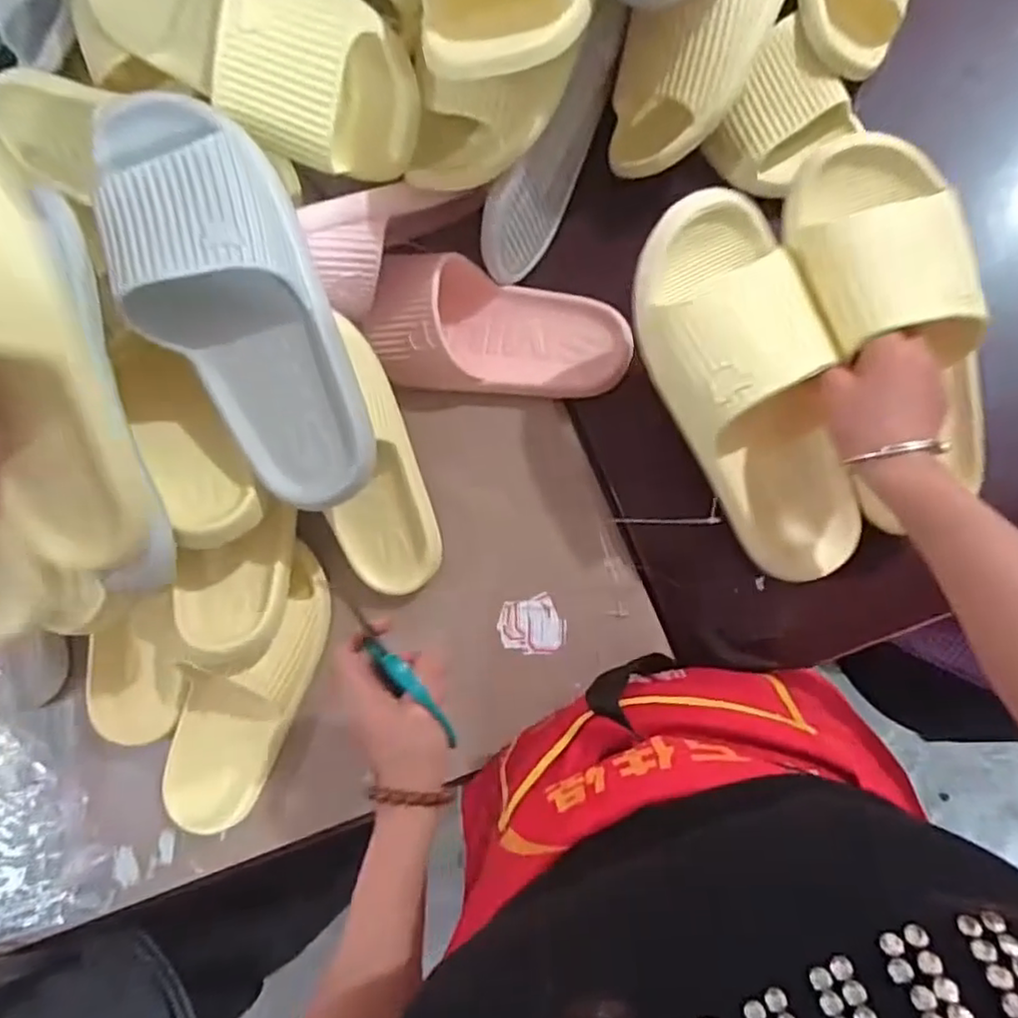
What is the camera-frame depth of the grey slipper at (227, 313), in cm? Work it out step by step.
Edges: (152, 92), (311, 511)
Actual size across the view ~ 28.9 cm
Apparent size = sqrt((311 - 152)**2 + (511 - 92)**2) = 448 px
Focal length ~ 670 px
Depth = focal length * actual size / apparent size = 670 * 28.9 / 448 = 43.2 cm
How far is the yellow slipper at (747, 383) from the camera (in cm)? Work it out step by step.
Edges: (667, 209), (844, 565)
Actual size across the view ~ 26.5 cm
Apparent size = sqrt((844 - 667)**2 + (565 - 209)**2) = 398 px
Depth = focal length * actual size / apparent size = 670 * 26.5 / 398 = 44.6 cm
